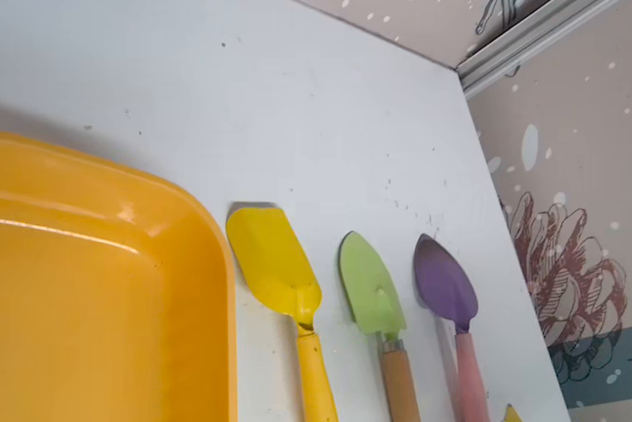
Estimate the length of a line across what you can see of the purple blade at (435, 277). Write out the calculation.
Real size ≈ 8.5 cm
Edge pixels: (414, 256), (474, 316)
Size in pixels = √((474 - 414)² + (316 - 256)²) = 85 px
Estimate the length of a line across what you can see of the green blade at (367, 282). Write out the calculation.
Real size ≈ 9.5 cm
Edge pixels: (351, 232), (385, 334)
Size in pixels = √((385 - 351)² + (334 - 232)²) = 108 px
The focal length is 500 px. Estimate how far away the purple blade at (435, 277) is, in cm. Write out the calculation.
Distance from the camera = focal length × real size / size in pixels = 500 × 8.5 / 85 = 50.0 cm
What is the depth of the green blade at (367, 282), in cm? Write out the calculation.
Distance from the camera = focal length × real size / size in pixels = 500 × 9.5 / 108 = 44.0 cm
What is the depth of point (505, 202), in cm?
81.9
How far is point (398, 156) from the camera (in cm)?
59.2
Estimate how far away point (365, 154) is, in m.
0.548
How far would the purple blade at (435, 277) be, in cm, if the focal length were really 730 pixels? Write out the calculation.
Distance from the camera = focal length × real size / size in pixels = 730 × 8.5 / 85 = 73.0 cm
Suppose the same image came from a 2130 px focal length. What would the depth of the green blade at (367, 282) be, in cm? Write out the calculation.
Distance from the camera = focal length × real size / size in pixels = 2130 × 9.5 / 108 = 187.4 cm
